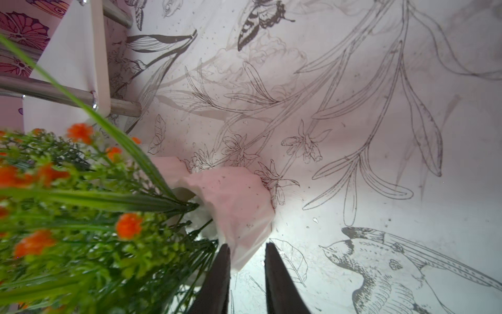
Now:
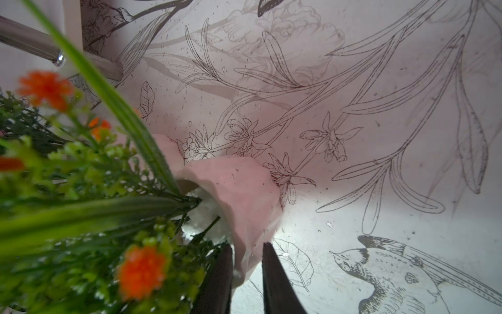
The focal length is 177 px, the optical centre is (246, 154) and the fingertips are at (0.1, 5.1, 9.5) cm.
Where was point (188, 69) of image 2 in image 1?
[189, 100]
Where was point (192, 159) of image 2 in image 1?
[195, 173]
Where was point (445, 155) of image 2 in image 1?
[405, 144]
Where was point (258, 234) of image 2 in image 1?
[243, 228]
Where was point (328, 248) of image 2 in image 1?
[317, 243]
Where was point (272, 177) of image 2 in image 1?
[262, 182]
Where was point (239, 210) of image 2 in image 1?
[222, 208]
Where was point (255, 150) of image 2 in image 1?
[247, 161]
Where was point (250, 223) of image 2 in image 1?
[233, 218]
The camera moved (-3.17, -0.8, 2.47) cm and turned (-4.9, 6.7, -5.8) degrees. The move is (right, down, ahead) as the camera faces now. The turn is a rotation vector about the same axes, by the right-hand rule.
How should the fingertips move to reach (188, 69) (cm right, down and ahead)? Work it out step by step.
In image 1: (189, 100)
Lens distortion: small
Without the rotation = (189, 100) rotated by (4.9, -6.7, 5.8) degrees = (170, 73)
Parallax in x = 170 − 188 = -18 px
Pixels from centre = 170 − 246 = -76 px
Depth = (focal length × move right − pixels from centre × move ahead) ÷ parallax = (177 × (-3.17) − (-76) × 2.47) ÷ (-18) = (-561.09 − (-187.72)) ÷ (-18) = -373.37 ÷ (-18) = 20.7 cm
Right of the camera ≈ -6.8 cm
Down from the camera ≈ -9.2 cm
From the fingertips = (right, down, depth) − fingertips = (-6.8, -9.2, 20.7) − (0.1, 5.1, 9.5) = (-6.9, -14.3, 11.2) cm
Between the fingers? no
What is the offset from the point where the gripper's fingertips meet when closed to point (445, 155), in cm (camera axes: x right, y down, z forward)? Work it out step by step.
In image 1: (405, 144)
Lens distortion: small
Without the rotation = (405, 144) rotated by (4.9, -6.7, 5.8) degrees = (373, 144)
Parallax in x = 373 − 445 = -72 px
Pixels from centre = 373 − 246 = 127 px
Depth = (focal length × move right − pixels from centre × move ahead) ÷ parallax = (177 × (-3.17) − 127 × 2.47) ÷ (-72) = (-561.09 − 313.69) ÷ (-72) = -874.78 ÷ (-72) = 12.1 cm
Right of the camera = (x − centre x) × depth ÷ focal length = (445 − 246) × 12.1 ÷ 177 = 13.6 cm
Down from the camera = (y − centre y) × depth ÷ focal length = (155 − 154) × 12.1 ÷ 177 = 0.1 cm
From the fingertips = (right, down, depth) − fingertips = (13.6, 0.1, 12.1) − (0.1, 5.1, 9.5) = (13.5, -5.0, 2.6) cm
Between the fingers? no
